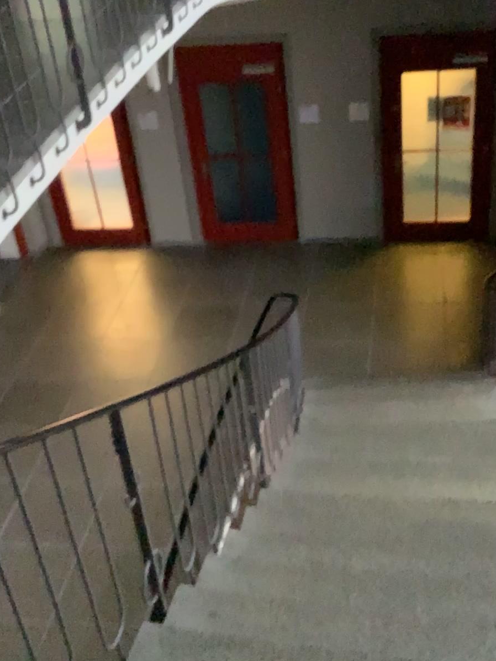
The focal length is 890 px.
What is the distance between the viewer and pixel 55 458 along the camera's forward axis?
2.32 meters

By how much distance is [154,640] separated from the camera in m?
2.78

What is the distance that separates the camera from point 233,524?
3975 millimetres

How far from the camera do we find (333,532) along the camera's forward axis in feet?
12.8

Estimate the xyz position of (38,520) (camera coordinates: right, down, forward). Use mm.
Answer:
(-515, 468, 2231)

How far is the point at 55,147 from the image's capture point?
3.94 m

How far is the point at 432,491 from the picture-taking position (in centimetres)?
444

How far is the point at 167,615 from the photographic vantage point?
296 centimetres

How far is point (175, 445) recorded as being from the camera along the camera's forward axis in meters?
3.22

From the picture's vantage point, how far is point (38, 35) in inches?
142

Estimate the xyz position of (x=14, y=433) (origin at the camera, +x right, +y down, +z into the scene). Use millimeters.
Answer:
(-561, 247, 2167)
